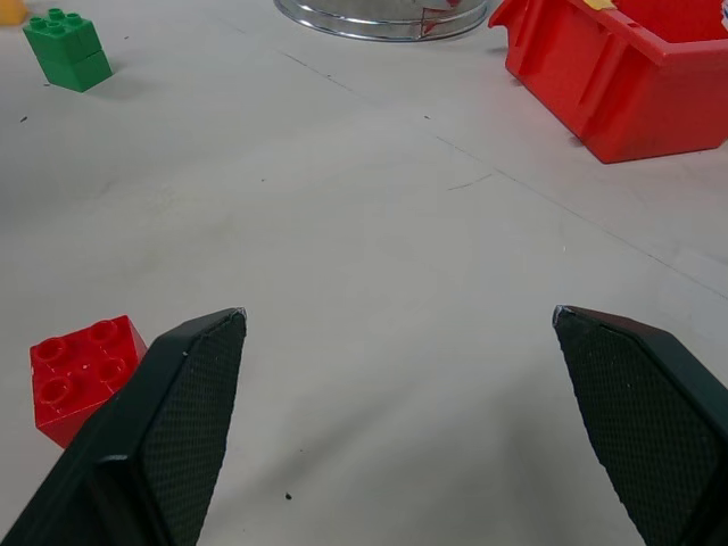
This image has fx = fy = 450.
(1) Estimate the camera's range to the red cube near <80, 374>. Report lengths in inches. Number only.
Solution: 5.4
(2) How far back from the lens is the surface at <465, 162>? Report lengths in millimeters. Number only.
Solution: 285
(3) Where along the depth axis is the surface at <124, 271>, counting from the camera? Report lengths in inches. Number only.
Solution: 8.2
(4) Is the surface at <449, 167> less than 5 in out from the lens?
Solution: no
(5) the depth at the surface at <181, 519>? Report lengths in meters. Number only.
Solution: 0.066
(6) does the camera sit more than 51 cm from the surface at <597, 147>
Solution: no
